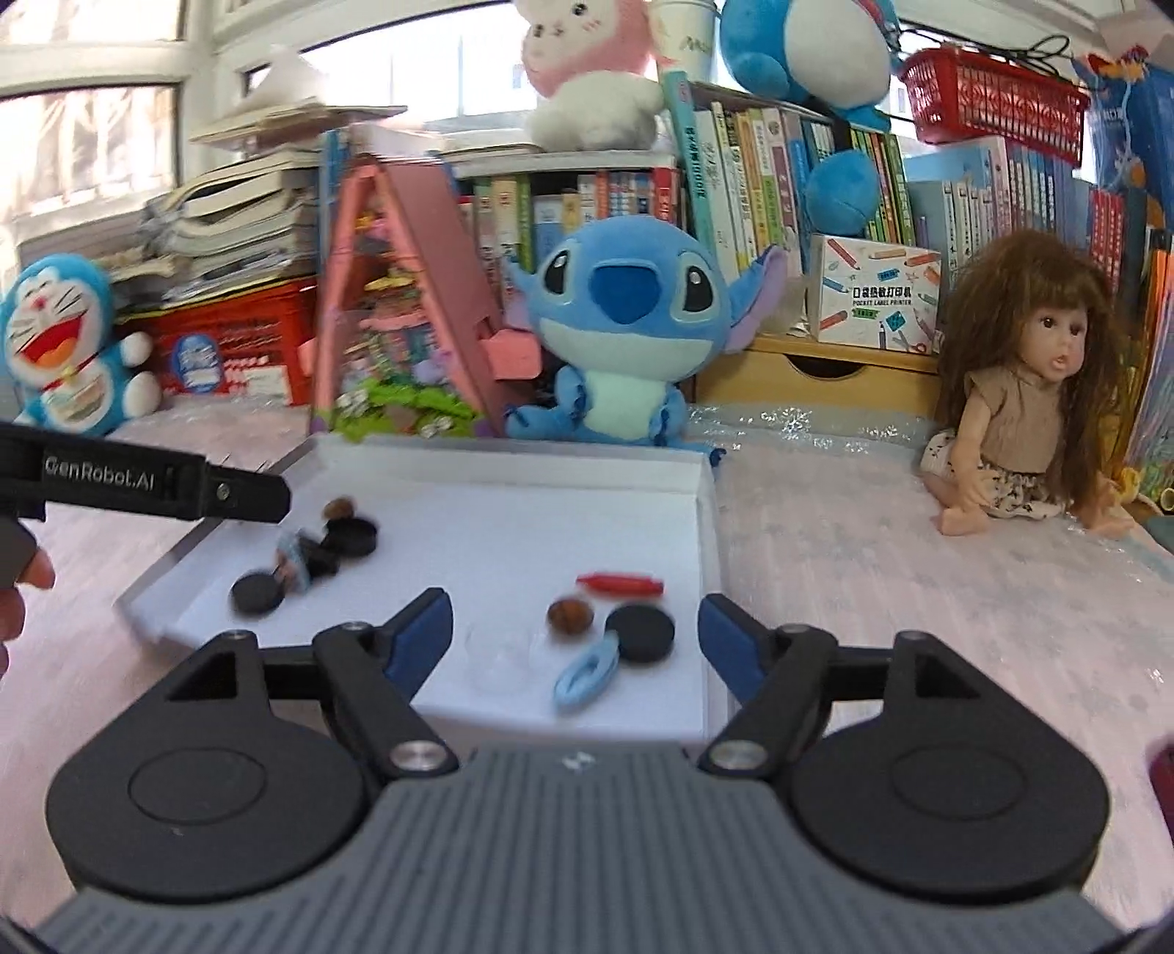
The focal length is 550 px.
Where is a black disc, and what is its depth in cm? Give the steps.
Position in the image: (639, 633)
Edge pixels: (617, 635), (674, 635)
Span in pixels = 674 - 617 = 57 px
Real span ≈ 2.7 cm
Distance from the camera = focal length * real span / span in pixels = 550 * 2.7 / 57 = 26.1 cm
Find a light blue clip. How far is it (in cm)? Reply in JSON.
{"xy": [588, 676], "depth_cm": 22.6}
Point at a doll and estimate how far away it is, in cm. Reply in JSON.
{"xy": [1028, 397], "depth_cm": 32.0}
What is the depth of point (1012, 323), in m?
0.300
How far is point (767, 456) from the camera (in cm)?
42.9
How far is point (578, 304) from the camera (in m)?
0.362
